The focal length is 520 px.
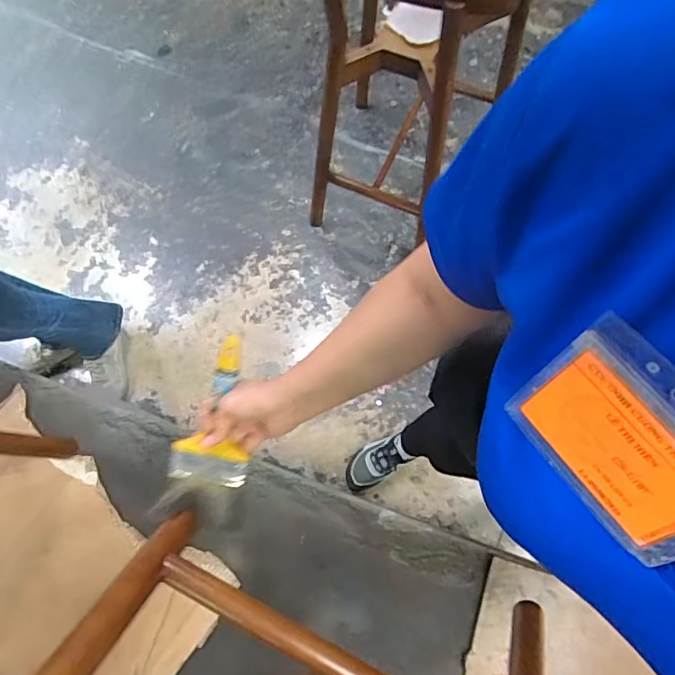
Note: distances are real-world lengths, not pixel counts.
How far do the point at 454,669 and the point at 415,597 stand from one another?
0.128m

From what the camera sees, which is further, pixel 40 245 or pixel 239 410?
pixel 40 245

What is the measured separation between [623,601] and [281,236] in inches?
58.11

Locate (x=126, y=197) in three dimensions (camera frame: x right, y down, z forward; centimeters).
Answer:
(-68.8, -45.8, 169.3)

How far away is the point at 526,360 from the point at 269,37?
1.915 metres

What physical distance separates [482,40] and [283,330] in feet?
3.787

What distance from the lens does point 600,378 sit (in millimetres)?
240

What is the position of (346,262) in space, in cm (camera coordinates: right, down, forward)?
(2.8, -22.9, 158.8)

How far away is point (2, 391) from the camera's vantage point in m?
1.075

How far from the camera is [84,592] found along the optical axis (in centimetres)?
95.2

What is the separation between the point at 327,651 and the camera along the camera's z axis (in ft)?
1.749

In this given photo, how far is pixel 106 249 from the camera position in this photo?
163.8cm

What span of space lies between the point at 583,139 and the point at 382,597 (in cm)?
92.4

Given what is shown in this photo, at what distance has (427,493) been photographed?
1.393 m

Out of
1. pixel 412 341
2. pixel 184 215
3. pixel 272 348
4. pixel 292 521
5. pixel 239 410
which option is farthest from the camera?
pixel 184 215

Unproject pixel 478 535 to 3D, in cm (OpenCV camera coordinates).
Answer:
(36.6, 51.4, 134.7)

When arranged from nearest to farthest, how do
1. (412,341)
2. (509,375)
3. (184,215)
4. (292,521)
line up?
(509,375)
(412,341)
(292,521)
(184,215)

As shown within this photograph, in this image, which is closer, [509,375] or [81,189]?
[509,375]

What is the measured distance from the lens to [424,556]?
978 millimetres

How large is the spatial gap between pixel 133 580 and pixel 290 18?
1.922 m

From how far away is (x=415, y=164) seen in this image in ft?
5.540

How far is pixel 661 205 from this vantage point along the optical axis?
0.205 m

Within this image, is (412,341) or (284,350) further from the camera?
(284,350)
